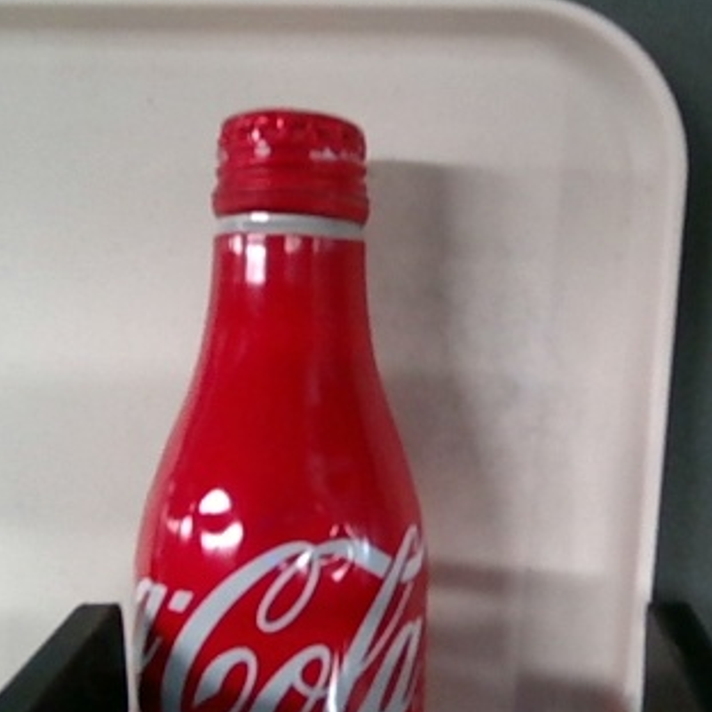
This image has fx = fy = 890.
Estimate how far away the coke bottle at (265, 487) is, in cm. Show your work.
Physical size ≈ 4.2 cm
Edges: (154, 487), (413, 487)
Size in the image = 413 − 154 = 259 px
Depth = focal length × physical size ÷ size in the image = 890 × 4.2 ÷ 259 = 14.4 cm
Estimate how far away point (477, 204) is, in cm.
18.7
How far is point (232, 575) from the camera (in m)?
0.132
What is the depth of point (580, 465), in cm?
18.1
